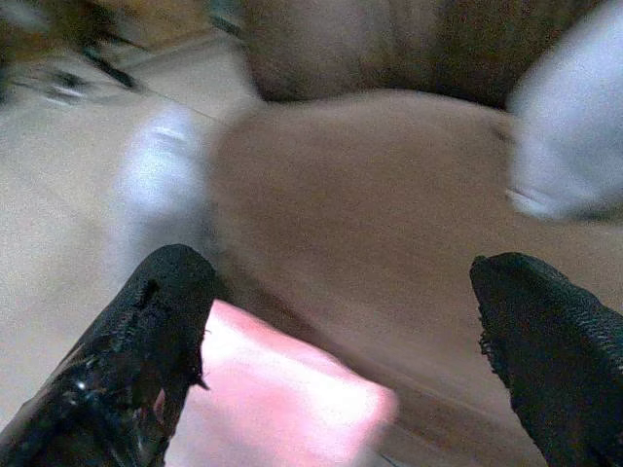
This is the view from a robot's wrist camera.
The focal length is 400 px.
The range from the camera to point x=483, y=218 is 0.420 m.
Measured from the camera, the farther of point x=509, y=219 and point x=336, y=417 is point x=509, y=219.
Straight-line distance, point x=483, y=218 to point x=336, y=417: 0.253 m.
Along the camera's viewing axis, point x=179, y=210 is 0.521 m out.
